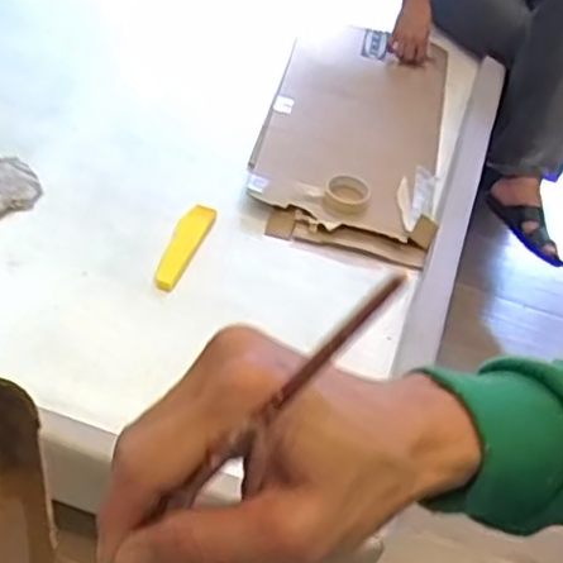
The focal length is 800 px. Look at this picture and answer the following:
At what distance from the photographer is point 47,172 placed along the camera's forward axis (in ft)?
5.179

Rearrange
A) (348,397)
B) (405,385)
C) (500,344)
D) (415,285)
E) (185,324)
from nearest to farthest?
(348,397) → (405,385) → (185,324) → (415,285) → (500,344)

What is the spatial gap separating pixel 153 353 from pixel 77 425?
22.1cm

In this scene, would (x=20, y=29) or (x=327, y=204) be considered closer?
(x=327, y=204)

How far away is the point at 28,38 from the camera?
1.905 metres

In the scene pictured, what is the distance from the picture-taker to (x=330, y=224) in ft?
5.237

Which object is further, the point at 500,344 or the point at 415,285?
the point at 500,344

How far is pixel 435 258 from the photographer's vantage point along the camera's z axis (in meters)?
1.628

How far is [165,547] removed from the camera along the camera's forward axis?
25.5 centimetres

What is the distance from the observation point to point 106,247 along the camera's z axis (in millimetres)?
1505

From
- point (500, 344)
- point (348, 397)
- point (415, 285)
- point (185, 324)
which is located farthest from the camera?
point (500, 344)

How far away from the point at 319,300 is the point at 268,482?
49.78 inches

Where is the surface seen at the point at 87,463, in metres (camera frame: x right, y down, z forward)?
(-0.288, 0.271, 1.166)

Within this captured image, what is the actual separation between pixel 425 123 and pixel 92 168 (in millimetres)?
768

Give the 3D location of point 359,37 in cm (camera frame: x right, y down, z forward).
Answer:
(18.6, -57.8, 198.1)

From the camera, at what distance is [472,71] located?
2.057 meters

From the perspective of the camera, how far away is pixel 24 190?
4.995 feet

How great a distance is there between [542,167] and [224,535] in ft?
7.039

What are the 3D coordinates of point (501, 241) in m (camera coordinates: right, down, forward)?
(0.577, -0.103, 2.146)

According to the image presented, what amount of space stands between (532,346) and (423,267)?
67.8 centimetres

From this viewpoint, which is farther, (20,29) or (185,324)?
(20,29)

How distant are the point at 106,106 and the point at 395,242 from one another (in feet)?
2.459

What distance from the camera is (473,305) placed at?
2.069 m
